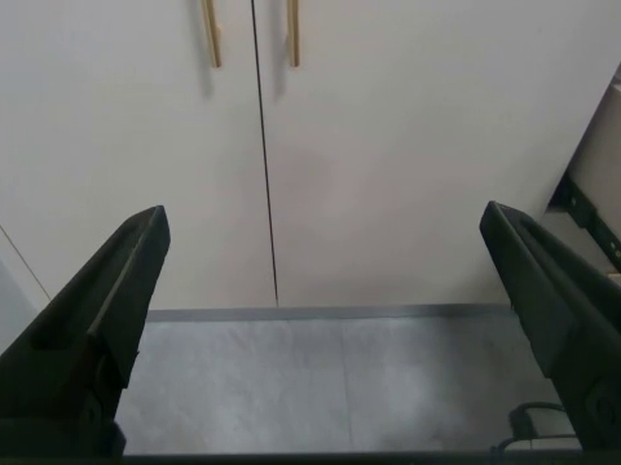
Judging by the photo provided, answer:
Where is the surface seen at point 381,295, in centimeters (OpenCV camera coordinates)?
(13.1, 11.7, 78.5)

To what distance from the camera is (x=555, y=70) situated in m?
0.497

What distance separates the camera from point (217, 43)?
433mm

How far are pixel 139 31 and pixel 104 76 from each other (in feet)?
0.231

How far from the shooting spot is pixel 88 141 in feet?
1.712

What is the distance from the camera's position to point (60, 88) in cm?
47.1

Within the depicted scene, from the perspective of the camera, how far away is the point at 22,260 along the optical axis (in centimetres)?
65.6

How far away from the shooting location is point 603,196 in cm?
55.8

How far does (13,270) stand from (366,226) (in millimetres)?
582

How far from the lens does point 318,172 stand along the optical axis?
0.580 meters

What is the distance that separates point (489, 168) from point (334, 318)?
0.466 metres

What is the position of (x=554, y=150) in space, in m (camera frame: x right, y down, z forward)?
(0.330, -0.111, 0.576)

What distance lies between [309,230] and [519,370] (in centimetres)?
52.4

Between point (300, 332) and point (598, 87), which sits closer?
point (598, 87)

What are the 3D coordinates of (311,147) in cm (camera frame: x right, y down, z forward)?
(0.1, -11.1, 55.3)

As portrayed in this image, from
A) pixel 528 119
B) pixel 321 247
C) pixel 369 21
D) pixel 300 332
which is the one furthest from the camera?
pixel 300 332

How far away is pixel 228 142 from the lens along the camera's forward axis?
1.766 ft

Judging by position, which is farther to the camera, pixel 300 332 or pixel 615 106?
pixel 300 332

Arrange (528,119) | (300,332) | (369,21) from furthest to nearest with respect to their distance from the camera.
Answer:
(300,332) → (528,119) → (369,21)

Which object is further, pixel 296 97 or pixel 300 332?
pixel 300 332

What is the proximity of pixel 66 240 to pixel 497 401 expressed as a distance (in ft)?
2.630

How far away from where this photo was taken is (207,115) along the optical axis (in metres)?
0.510

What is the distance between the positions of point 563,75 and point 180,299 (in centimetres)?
66.8
